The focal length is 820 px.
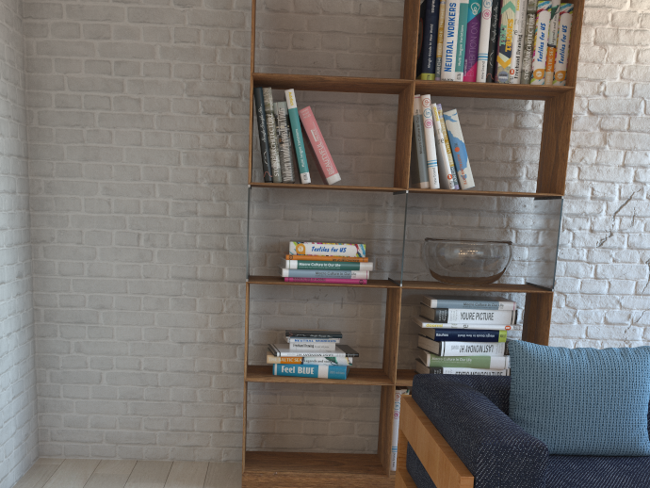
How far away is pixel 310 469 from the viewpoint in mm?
3610

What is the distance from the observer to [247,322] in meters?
3.52

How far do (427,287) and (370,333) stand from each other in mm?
520

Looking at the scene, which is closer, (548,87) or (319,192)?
(548,87)

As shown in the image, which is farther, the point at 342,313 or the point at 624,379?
the point at 342,313

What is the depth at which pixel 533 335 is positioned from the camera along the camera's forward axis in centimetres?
376

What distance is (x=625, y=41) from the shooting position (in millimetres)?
3984

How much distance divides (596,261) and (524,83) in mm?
960

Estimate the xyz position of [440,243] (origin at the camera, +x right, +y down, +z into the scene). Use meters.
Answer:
(0.50, 0.00, 3.64)

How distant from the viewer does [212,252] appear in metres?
3.89

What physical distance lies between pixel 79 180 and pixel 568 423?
2392mm

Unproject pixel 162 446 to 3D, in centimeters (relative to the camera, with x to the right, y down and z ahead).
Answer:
(-80, 98, 391)

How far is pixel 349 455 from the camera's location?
3.86 m

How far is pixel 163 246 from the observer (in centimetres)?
387

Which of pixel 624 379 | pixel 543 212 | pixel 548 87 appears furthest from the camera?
pixel 543 212

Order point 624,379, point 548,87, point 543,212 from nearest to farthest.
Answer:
point 624,379
point 548,87
point 543,212

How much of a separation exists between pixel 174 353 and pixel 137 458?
0.56 meters

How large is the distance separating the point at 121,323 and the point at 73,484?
2.61ft

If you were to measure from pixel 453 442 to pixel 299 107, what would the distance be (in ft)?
6.49

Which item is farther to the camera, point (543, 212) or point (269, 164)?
point (543, 212)

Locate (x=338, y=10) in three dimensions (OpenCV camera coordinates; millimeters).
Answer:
(56, -1004, 3892)

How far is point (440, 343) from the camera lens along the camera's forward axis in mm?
3587

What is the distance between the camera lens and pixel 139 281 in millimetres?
3873
